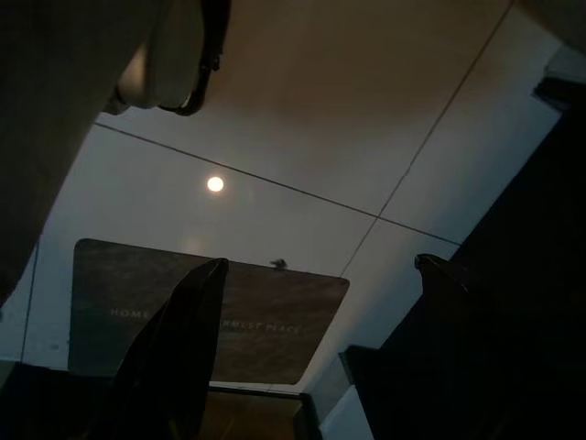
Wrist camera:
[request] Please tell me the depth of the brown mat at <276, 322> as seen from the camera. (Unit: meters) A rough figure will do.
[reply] Approximately 0.87 m.
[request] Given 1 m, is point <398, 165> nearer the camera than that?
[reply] Yes.
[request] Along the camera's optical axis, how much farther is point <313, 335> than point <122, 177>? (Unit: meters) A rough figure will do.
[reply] Approximately 0.31 m.
